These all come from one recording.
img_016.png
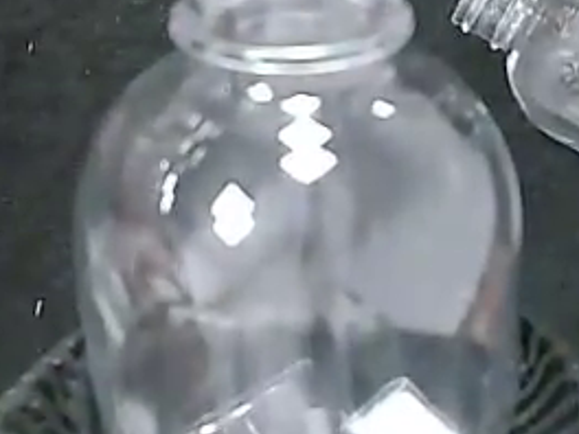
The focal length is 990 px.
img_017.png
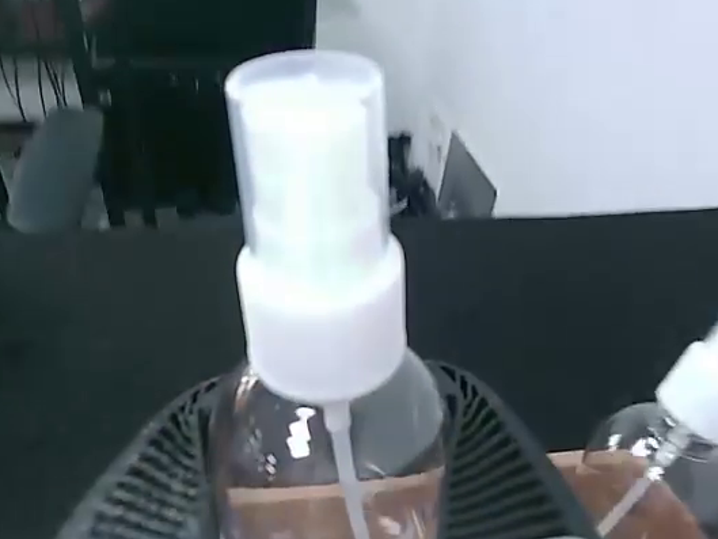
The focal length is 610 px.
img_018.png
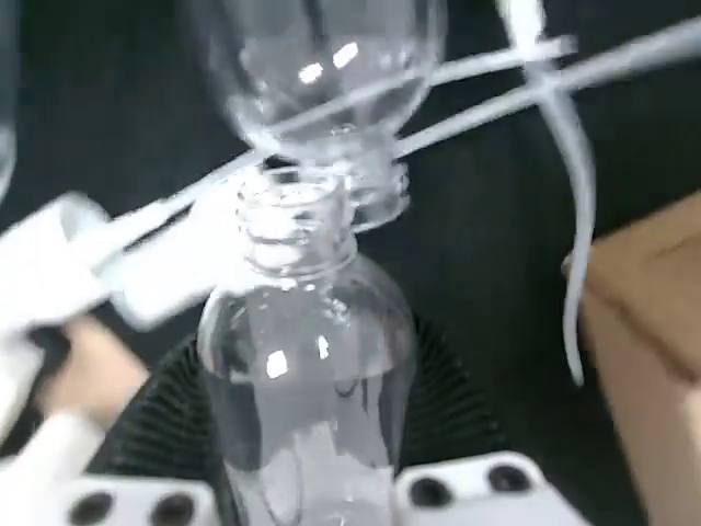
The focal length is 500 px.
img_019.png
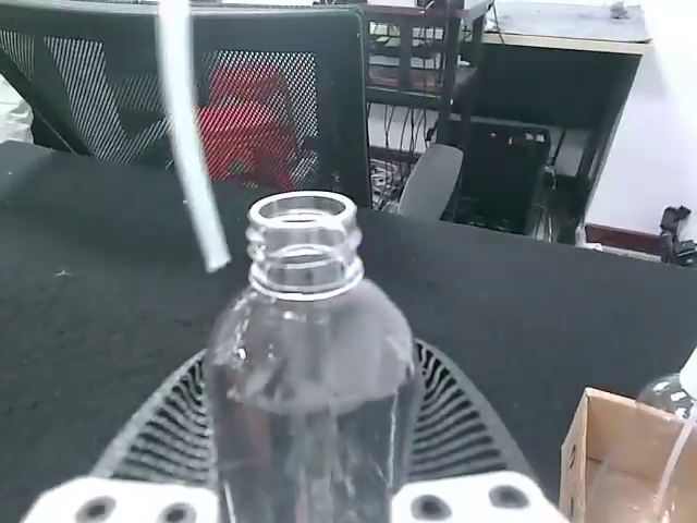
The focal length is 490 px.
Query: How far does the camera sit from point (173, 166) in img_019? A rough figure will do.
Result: Around 0.59 m.
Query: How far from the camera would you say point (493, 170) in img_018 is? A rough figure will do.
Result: It's about 0.13 m away.
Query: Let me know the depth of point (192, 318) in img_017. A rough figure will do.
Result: Point (192, 318) in img_017 sits about 0.33 m away.
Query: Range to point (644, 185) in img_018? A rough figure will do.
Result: Its depth is about 0.13 m.
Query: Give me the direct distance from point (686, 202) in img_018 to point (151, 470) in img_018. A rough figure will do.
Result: Roughly 0.14 m.
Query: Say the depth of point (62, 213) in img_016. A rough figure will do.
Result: 0.24 m.
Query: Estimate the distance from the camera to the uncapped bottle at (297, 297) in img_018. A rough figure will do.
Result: Around 0.10 m.
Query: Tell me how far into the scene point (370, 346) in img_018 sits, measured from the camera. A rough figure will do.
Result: 0.10 m or so.
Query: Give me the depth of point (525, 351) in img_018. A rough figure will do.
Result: I'd estimate 0.15 m.
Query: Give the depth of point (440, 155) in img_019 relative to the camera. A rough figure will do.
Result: Somewhere near 0.80 m.
